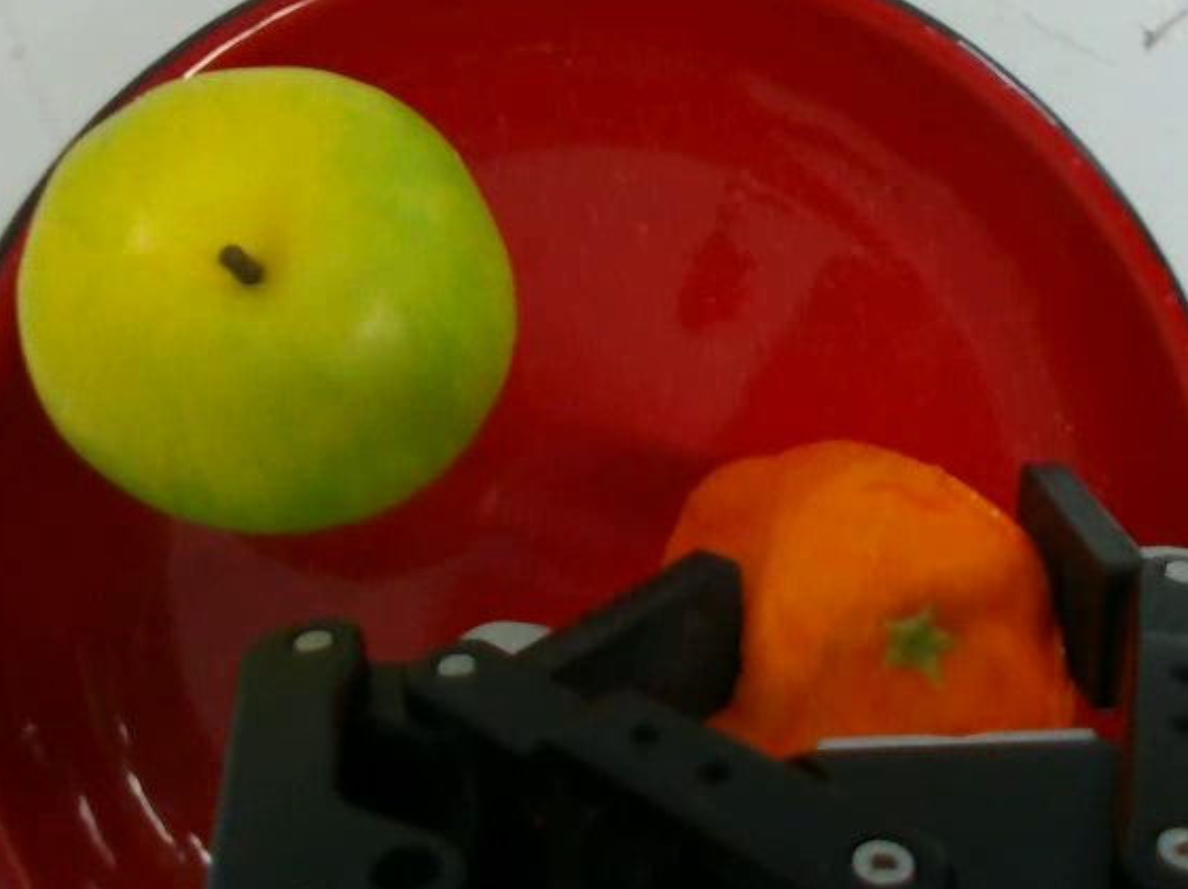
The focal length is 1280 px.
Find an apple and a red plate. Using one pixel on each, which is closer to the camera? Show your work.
Apple: pixel (263, 293), depth ≈ 18.7 cm
Red plate: pixel (818, 157), depth ≈ 26.0 cm
Comparison: 18.7 < 26.0
Closer to the camera: apple
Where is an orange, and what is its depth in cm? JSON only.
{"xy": [905, 538], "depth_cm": 17.0}
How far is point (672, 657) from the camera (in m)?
0.155
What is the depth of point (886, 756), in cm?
11.4
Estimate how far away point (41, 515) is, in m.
0.229
